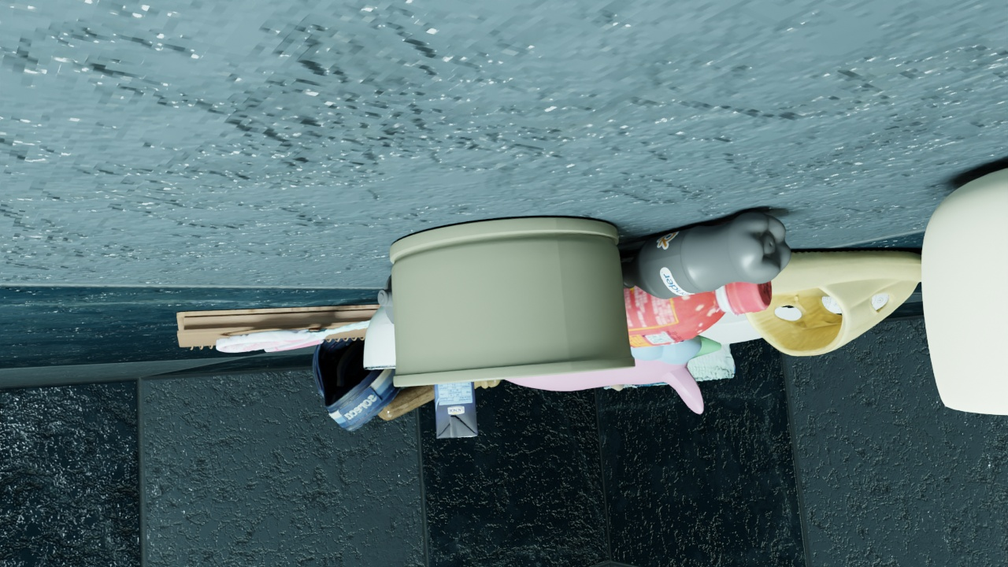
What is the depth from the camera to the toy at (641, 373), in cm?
65.0
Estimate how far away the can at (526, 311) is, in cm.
38.9
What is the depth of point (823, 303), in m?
0.532
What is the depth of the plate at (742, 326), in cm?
79.9
